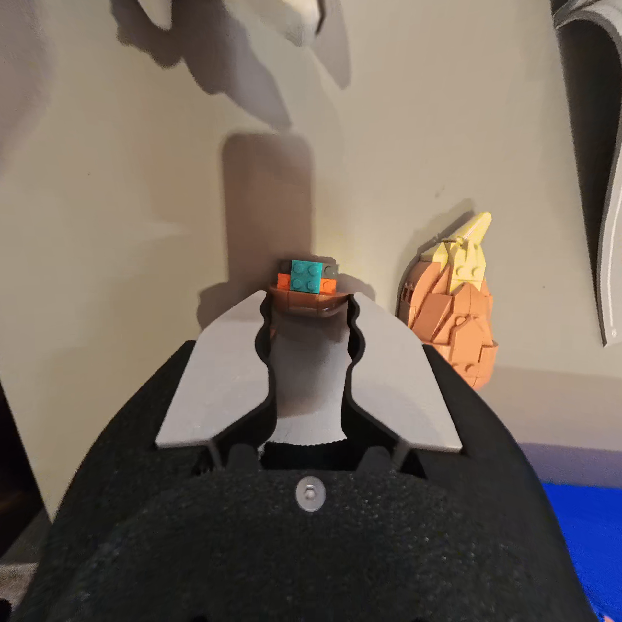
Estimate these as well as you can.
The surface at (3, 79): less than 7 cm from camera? No
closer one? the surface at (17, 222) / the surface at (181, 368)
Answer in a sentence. Of the surface at (17, 222) and the surface at (181, 368), the shallower in depth is the surface at (181, 368).
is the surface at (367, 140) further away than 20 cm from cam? No
